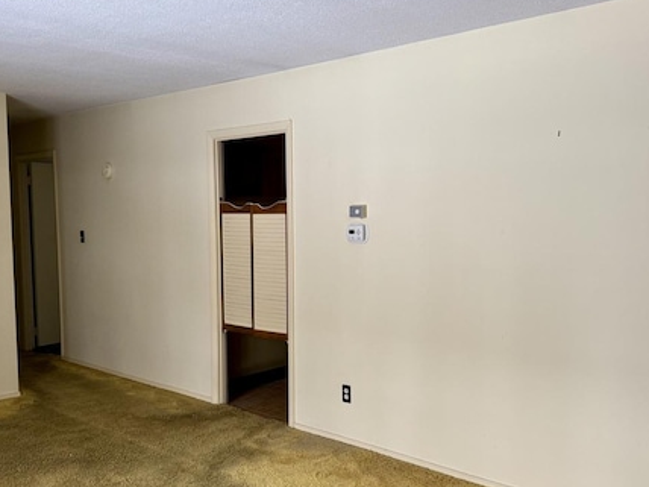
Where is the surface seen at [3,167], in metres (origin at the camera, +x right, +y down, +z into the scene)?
(-2.46, -0.58, 4.99)

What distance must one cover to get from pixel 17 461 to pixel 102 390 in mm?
1504

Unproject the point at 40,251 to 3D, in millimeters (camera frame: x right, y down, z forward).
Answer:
(-2960, 81, 6748)

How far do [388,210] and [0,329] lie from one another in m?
3.24

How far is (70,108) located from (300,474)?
3839mm

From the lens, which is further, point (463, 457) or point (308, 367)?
point (308, 367)

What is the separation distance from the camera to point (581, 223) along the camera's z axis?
9.85 feet

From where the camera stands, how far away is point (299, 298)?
4225 mm

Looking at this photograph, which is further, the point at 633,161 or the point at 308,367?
the point at 308,367

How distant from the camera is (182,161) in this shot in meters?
4.97

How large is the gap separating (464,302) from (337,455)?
1.19 metres

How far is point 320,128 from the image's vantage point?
404 cm

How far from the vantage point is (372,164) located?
3.79m

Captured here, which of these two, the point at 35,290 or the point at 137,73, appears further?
the point at 35,290

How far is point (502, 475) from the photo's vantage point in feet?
10.8

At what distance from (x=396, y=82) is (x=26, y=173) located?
15.0ft

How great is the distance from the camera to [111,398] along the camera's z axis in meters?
4.97

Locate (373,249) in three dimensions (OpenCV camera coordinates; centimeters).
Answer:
(28, 4, 379)

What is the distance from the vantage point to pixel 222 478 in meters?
3.44

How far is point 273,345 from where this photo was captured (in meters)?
5.84

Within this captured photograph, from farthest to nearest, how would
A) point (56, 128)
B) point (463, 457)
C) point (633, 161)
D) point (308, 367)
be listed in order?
point (56, 128)
point (308, 367)
point (463, 457)
point (633, 161)

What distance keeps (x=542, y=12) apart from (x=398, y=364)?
1942 mm

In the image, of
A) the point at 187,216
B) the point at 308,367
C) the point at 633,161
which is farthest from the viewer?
the point at 187,216
